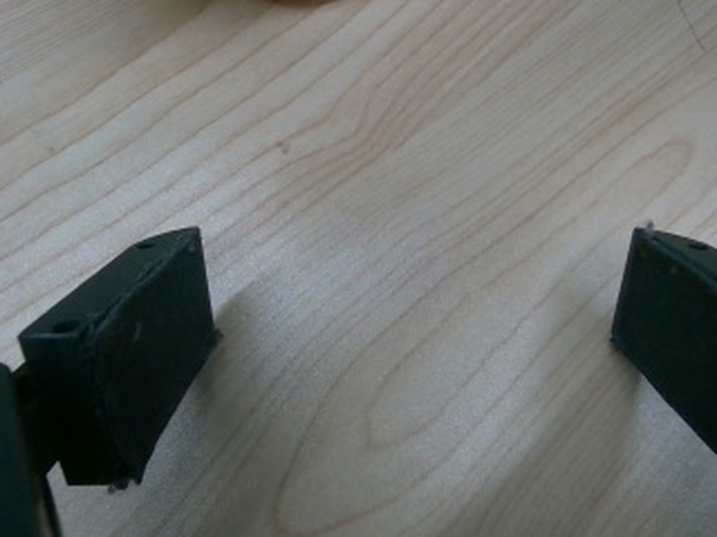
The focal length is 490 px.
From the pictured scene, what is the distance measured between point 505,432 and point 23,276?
10.7 centimetres

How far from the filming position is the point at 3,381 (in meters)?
0.06

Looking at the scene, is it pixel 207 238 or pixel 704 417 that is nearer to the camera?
pixel 704 417

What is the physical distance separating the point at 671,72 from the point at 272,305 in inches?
4.83

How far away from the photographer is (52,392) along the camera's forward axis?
6.2 cm

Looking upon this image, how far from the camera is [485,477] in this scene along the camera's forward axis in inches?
3.56

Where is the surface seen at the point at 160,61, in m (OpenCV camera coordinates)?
(-0.053, -0.056, 0.132)

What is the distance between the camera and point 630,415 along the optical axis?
0.09 meters

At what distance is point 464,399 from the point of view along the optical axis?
9.6cm

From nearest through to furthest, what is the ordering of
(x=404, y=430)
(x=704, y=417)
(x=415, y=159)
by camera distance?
(x=704, y=417), (x=404, y=430), (x=415, y=159)

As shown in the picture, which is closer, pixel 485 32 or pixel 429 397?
pixel 429 397

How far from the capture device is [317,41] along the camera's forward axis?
0.439 ft

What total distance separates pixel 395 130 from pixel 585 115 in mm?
50

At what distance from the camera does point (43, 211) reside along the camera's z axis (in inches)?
4.51

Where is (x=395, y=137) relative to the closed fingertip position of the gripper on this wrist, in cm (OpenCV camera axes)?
(-0.5, -3.5, 0.9)

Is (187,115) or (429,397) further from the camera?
(187,115)

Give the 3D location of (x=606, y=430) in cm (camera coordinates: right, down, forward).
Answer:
(4.9, 3.2, 9.3)

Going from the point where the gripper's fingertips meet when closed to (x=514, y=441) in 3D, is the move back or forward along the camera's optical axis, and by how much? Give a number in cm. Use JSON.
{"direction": "back", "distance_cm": 1.8}

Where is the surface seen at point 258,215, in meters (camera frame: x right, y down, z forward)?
(-0.023, -0.012, 0.113)

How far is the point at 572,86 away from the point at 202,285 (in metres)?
0.11

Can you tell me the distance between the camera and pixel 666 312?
0.257 feet

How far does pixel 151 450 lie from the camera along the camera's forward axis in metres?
0.07

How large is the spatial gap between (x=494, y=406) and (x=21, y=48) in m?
0.15

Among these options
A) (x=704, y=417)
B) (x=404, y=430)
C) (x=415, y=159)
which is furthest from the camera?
(x=415, y=159)

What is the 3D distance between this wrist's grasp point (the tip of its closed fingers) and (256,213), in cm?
4.1

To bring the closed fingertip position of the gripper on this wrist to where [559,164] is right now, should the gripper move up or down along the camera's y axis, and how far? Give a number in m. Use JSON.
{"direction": "up", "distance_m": 0.028}
